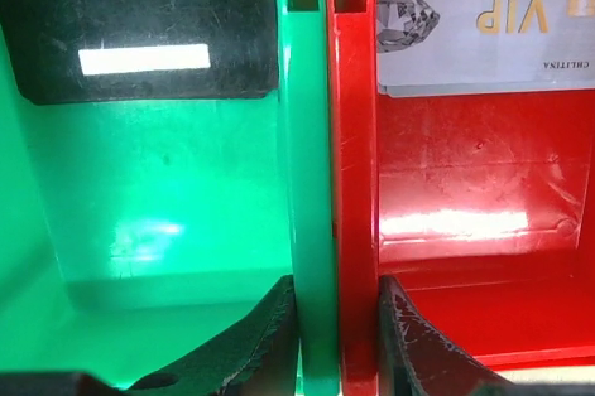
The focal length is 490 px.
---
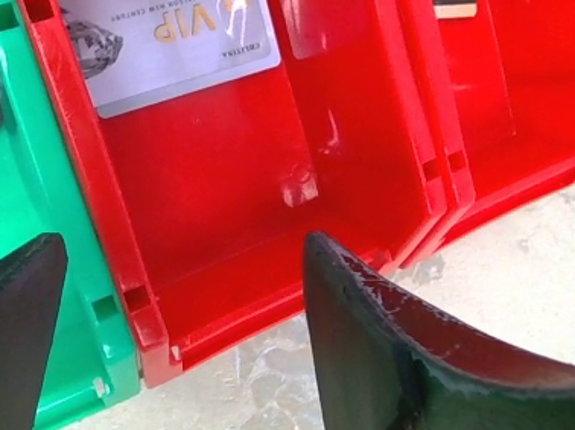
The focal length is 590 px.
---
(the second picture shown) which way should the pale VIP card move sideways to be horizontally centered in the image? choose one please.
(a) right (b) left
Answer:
a
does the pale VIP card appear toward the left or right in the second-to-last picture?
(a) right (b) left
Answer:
a
